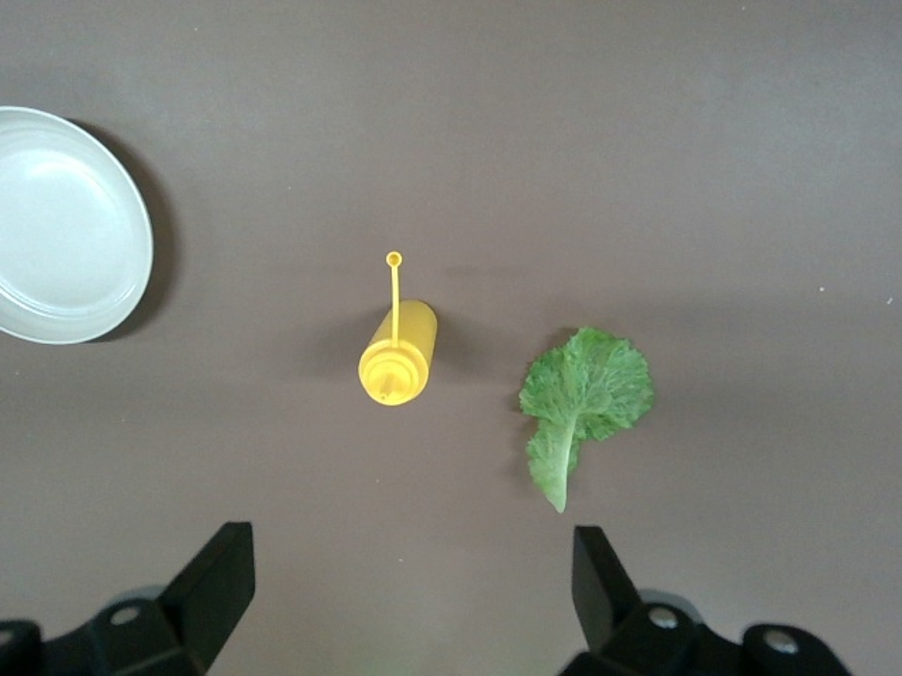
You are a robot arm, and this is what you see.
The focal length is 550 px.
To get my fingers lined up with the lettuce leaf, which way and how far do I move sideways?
right: 13.6 centimeters
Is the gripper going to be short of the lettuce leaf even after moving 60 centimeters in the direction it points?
no
